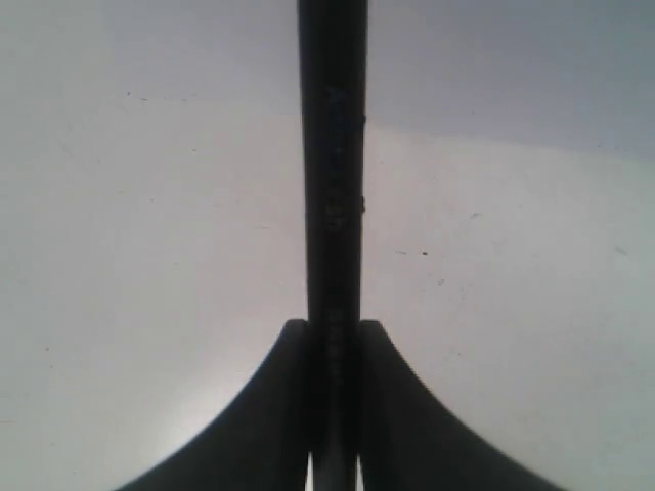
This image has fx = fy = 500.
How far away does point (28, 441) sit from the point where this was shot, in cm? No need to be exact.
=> 36 cm.
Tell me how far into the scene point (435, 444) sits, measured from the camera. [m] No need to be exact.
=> It's 0.07 m away.
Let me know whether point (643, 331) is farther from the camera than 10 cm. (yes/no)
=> Yes
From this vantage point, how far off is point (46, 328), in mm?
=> Point (46, 328) sits about 282 mm away.
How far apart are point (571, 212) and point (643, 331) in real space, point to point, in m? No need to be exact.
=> 0.06 m or so.
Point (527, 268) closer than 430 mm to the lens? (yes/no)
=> Yes
